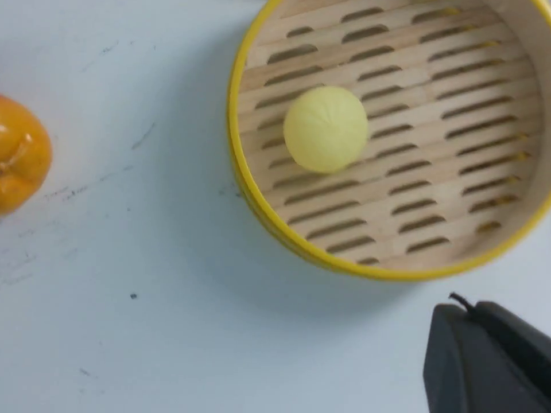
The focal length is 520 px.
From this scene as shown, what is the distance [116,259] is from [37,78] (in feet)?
0.466

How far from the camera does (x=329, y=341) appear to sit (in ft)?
1.222

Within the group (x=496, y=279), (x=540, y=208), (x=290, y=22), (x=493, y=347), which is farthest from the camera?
(x=496, y=279)

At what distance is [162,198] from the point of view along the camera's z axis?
37.2 centimetres

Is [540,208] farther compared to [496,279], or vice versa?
[496,279]

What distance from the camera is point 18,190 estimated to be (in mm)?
321

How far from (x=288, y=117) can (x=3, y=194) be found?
18.2cm

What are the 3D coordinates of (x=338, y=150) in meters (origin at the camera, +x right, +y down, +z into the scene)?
(0.040, -0.036, 0.331)

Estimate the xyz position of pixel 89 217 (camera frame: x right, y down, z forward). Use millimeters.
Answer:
(-133, 8, 368)

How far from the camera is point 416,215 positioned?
1.157 feet

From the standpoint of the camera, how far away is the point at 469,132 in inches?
14.18

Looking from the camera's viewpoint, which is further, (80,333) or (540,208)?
(80,333)

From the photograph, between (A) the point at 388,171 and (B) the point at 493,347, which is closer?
(B) the point at 493,347

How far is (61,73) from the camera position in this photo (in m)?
0.373

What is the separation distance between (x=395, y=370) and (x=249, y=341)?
10.7 centimetres

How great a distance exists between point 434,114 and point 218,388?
0.243 m

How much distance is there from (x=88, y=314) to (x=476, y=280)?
280 millimetres

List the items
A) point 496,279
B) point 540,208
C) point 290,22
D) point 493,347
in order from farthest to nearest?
point 496,279, point 290,22, point 540,208, point 493,347

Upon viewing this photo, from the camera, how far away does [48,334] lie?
1.180 feet

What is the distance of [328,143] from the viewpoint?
12.89 inches

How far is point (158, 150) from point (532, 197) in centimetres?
25.7

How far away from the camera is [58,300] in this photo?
0.362m

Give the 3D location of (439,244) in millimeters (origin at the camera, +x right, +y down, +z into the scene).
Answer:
(110, 25, 350)
